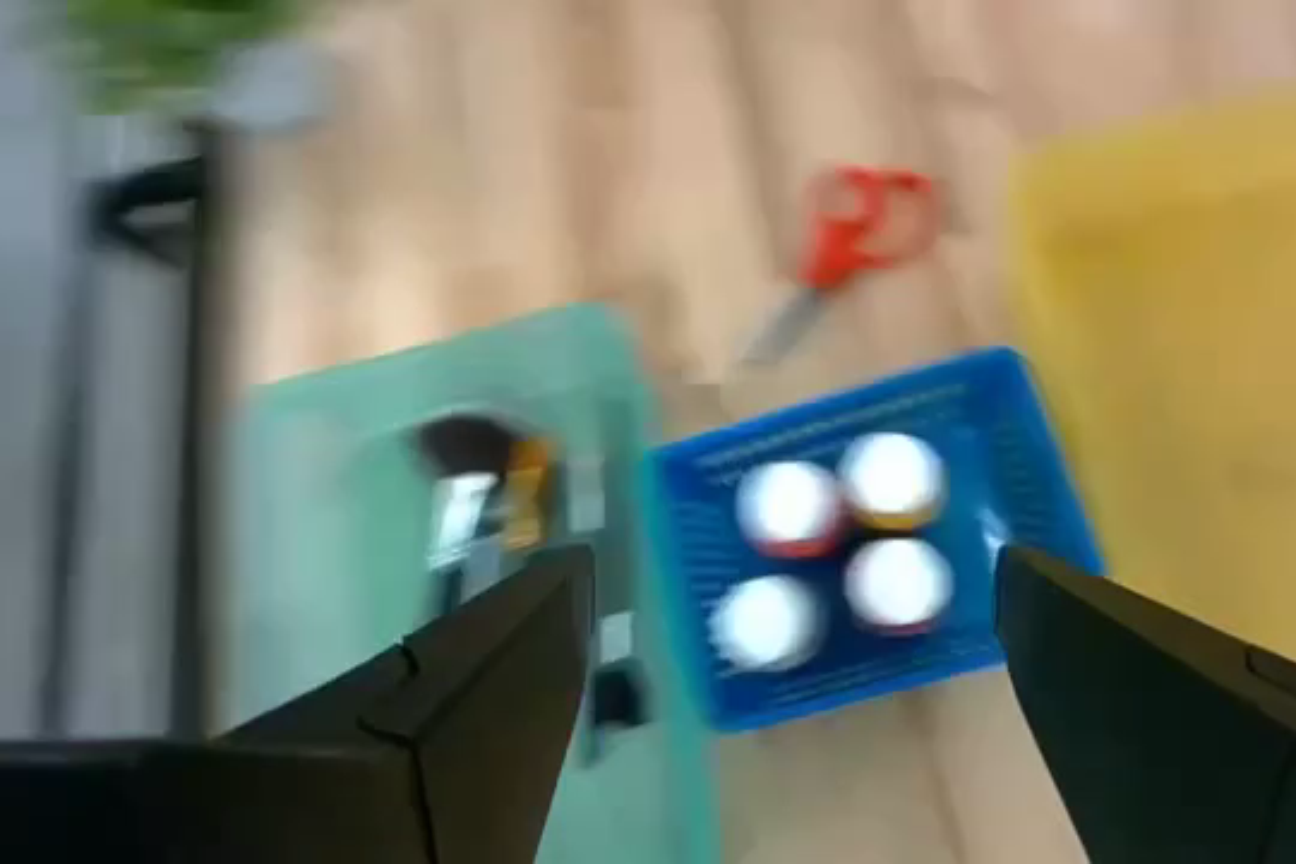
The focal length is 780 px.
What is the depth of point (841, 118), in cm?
39.8
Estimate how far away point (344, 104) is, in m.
0.467
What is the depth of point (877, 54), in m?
0.404
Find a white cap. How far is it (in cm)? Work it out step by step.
Location: (898, 577)
Edges: (846, 583), (951, 583)
Size in pixels = 951 − 846 = 105 px
Physical size ≈ 3.2 cm
Distance from the camera = focal length × physical size / size in pixels = 780 × 3.2 / 105 = 23.8 cm
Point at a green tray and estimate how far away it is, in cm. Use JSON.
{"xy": [327, 586], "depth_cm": 38.9}
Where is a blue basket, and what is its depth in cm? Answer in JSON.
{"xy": [963, 399], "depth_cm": 32.9}
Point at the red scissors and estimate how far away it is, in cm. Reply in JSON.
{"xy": [872, 202], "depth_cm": 38.1}
